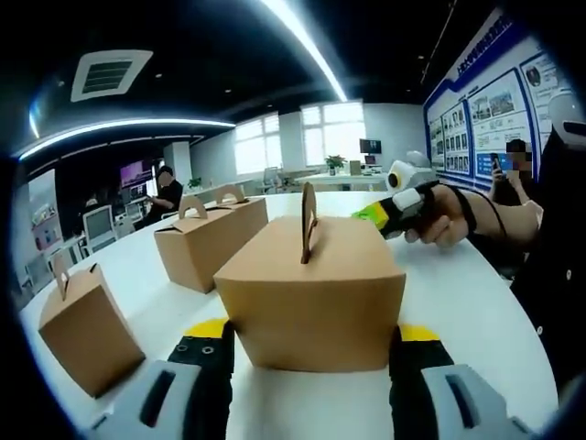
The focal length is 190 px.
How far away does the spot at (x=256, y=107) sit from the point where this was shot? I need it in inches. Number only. 157.5
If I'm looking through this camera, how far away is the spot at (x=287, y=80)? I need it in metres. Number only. 2.836
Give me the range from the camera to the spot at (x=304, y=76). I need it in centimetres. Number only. 274.2
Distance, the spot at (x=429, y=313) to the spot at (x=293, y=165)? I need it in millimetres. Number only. 5126
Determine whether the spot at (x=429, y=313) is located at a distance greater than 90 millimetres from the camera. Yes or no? yes
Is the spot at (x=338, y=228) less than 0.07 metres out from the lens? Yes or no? no
